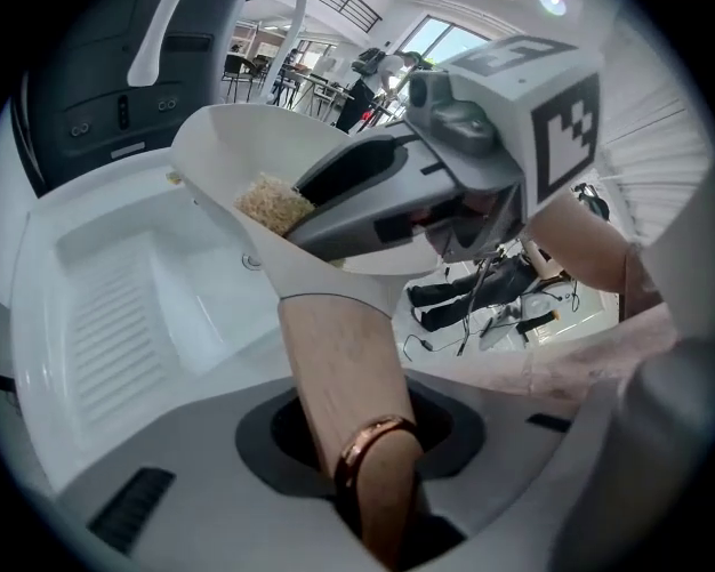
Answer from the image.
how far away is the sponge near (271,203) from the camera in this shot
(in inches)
3.5
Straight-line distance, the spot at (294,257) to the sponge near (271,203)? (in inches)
1.5
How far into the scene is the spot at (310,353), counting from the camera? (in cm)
6.9
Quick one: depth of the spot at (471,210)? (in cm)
7.3
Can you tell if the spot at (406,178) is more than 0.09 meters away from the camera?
No
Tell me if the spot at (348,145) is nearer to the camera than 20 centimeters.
Yes
